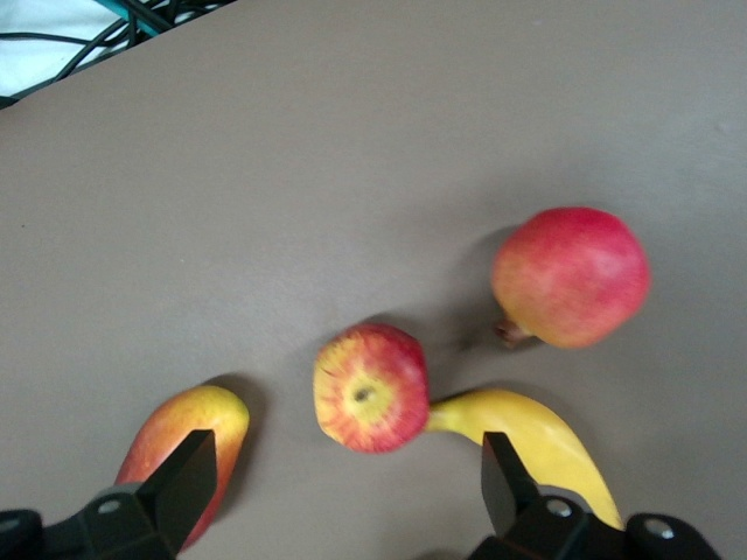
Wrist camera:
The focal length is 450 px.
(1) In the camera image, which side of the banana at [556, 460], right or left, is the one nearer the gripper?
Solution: Left
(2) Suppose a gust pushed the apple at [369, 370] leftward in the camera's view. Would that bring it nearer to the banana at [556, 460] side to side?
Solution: No
